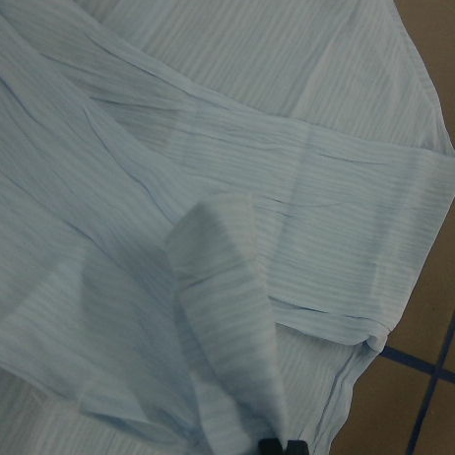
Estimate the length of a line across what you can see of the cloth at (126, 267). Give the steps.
Real span ≈ 19.3 cm
Edge pixels: (75, 399), (197, 84)
Span in the image = √((197 - 75)² + (399 - 84)²) = 338 px
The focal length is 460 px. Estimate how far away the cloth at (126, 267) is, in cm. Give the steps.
Depth = focal length × real span / span in the image = 460 × 19.3 / 338 = 26.3 cm
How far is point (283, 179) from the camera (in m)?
0.323
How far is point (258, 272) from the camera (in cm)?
19.1
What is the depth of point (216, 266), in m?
0.195
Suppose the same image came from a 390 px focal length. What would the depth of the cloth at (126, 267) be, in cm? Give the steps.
Depth = focal length × real span / span in the image = 390 × 19.3 / 338 = 22.3 cm
